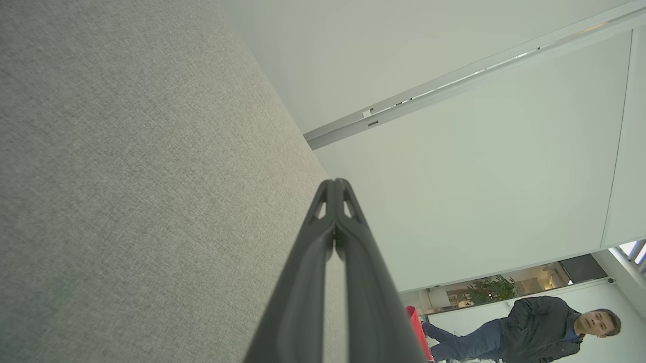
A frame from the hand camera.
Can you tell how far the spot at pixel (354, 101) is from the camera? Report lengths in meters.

0.767 meters

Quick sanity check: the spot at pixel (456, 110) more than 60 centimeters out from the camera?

Yes

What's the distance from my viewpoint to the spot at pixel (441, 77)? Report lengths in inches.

27.8 inches

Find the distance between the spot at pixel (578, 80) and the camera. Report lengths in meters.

0.650 meters

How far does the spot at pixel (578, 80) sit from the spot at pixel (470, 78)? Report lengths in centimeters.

29.2 centimeters

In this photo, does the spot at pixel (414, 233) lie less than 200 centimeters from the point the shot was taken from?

Yes

